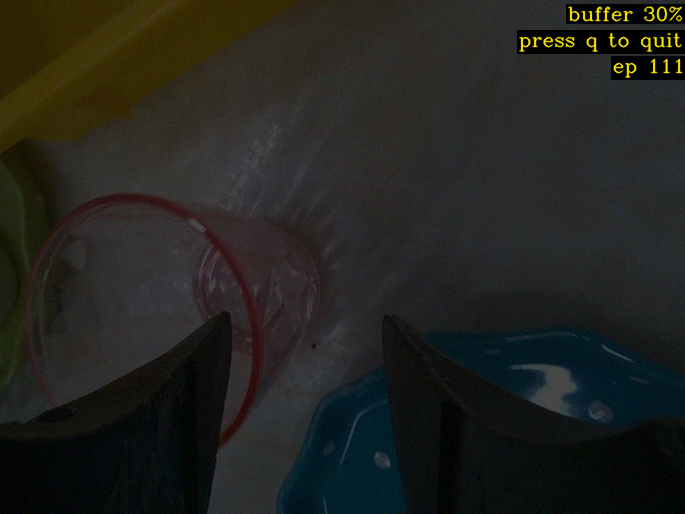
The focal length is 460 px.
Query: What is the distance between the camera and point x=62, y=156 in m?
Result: about 0.241 meters
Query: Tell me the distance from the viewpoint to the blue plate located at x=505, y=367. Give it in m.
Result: about 0.183 meters
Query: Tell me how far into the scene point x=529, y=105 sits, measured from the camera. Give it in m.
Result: about 0.183 meters
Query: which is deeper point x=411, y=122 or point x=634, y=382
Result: point x=411, y=122
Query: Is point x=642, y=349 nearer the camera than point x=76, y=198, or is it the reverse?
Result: point x=642, y=349
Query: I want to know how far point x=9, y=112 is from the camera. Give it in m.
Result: about 0.170 meters
